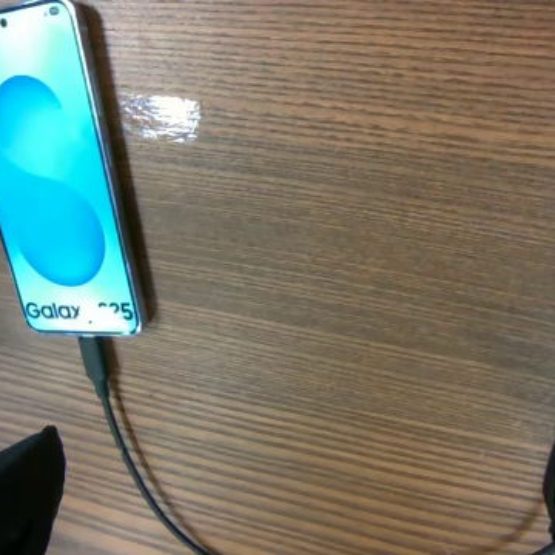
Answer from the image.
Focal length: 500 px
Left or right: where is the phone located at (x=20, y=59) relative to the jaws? left
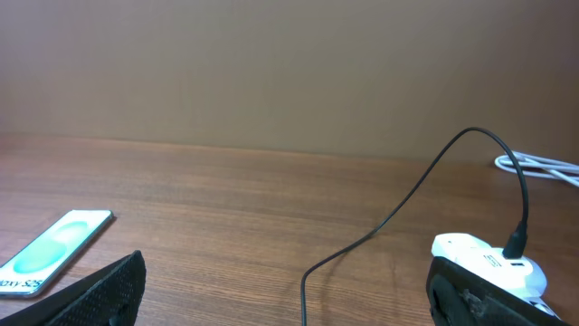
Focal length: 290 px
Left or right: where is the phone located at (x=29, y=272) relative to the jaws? left
